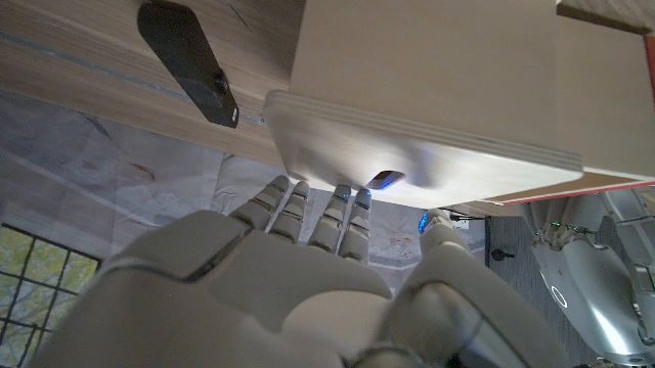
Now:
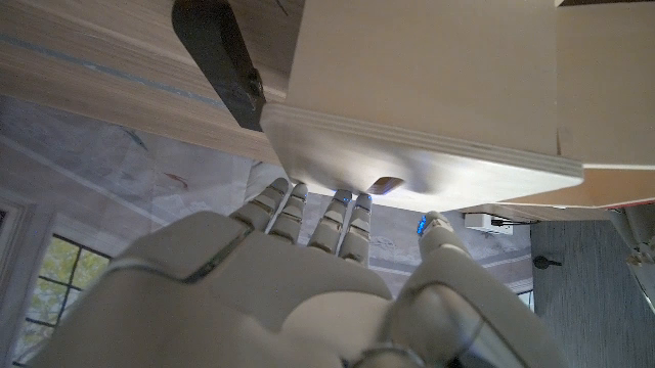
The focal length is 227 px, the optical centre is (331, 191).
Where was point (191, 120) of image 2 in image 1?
[159, 111]
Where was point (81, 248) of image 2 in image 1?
[35, 239]
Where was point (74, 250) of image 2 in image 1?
[27, 241]
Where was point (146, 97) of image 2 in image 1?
[111, 86]
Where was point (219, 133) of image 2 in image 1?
[187, 125]
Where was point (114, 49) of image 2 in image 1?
[76, 39]
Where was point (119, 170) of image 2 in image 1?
[79, 158]
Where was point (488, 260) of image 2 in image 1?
hidden
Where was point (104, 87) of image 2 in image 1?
[64, 74]
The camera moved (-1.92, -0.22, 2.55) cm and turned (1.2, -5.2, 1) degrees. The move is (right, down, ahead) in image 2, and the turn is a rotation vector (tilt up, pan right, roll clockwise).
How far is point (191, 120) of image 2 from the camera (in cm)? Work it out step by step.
Match in image 1: (159, 111)
Lens distortion: small
With the camera's turn undone = (159, 111) rotated by (-1.2, 5.2, -1) degrees = (189, 124)
Disparity in y = 124 − 120 = 4 px, too small to triangulate
Depth by eye ≈ 28.9 cm
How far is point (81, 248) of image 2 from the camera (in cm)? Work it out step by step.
Match in image 1: (35, 239)
Lens distortion: small
With the camera's turn undone = (35, 239) rotated by (-1.2, 5.2, -1) degrees = (85, 243)
Disparity in y = 243 − 248 = -5 px, too small to triangulate
Depth by eye ≈ 46.1 cm
